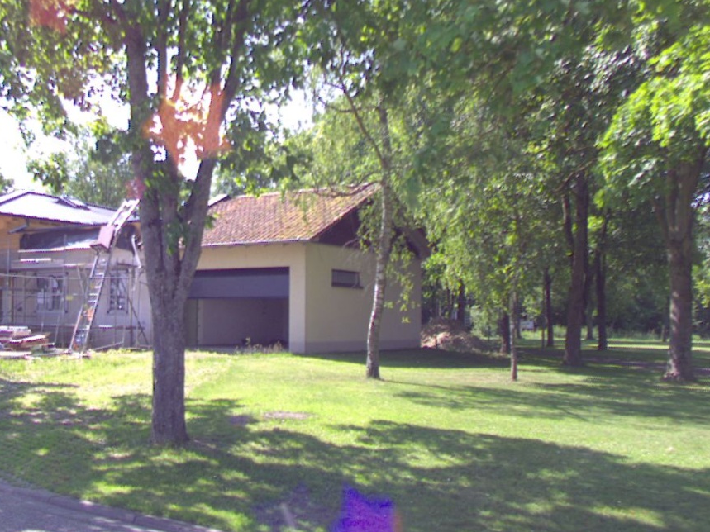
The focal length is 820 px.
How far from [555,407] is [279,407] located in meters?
4.12

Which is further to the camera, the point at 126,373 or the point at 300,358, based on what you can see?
the point at 300,358

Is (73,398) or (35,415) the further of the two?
(73,398)

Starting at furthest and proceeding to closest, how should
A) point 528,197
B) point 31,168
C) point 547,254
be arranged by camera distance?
point 547,254 > point 528,197 > point 31,168

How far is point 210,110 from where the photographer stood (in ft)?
29.4

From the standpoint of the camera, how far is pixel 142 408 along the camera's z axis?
37.7ft

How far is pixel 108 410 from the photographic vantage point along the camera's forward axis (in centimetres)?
1130

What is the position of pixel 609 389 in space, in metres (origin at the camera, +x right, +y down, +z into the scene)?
(4.54, 2.23, 16.46)

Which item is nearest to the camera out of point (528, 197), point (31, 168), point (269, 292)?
point (31, 168)

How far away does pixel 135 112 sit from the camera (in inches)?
300

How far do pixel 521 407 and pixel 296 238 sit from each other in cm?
1179

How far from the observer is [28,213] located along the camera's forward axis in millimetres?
29801

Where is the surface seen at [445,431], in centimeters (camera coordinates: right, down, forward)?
(100, 187, 998)

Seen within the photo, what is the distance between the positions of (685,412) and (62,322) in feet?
72.0

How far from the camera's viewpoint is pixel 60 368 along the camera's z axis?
16.4m

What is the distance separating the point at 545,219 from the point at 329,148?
4657 mm

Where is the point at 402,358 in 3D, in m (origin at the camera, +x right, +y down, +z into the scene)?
(1.27, 2.55, 24.15)

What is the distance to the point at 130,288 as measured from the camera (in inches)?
1076

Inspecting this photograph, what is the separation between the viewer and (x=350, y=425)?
10.2 m

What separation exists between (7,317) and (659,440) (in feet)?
78.0

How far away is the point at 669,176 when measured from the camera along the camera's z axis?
1308cm

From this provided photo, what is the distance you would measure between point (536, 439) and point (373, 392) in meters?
4.23

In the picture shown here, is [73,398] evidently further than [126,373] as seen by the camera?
No
